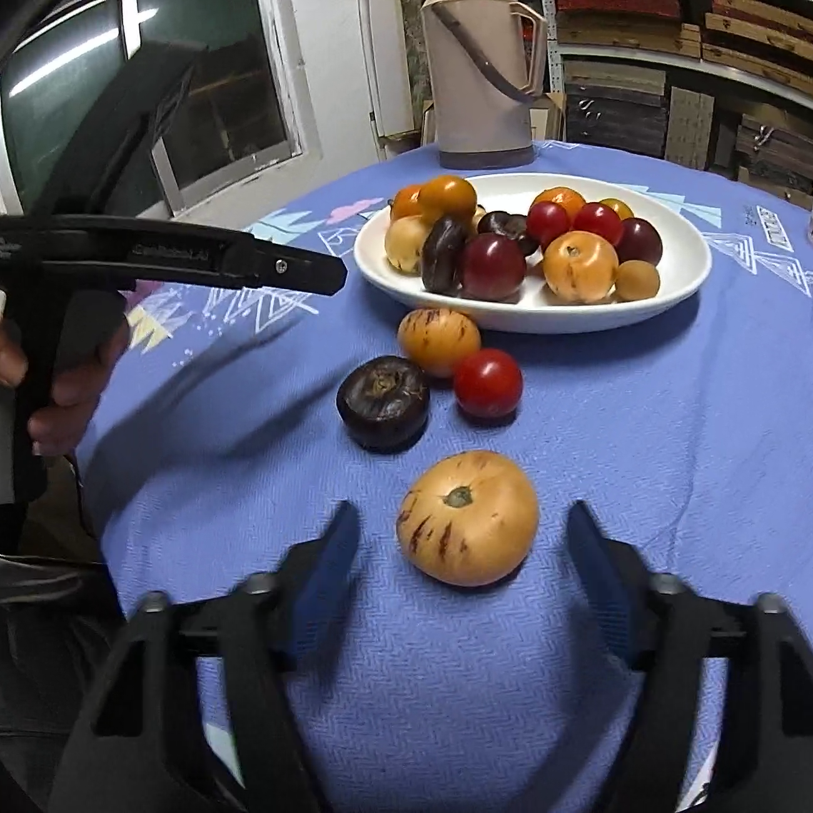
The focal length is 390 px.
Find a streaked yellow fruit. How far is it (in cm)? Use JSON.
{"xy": [468, 518], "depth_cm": 10.9}
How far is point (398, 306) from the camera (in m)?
0.246
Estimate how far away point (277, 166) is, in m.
1.093
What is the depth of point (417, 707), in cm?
9.4
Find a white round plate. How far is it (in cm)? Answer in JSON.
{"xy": [686, 285], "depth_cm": 18.7}
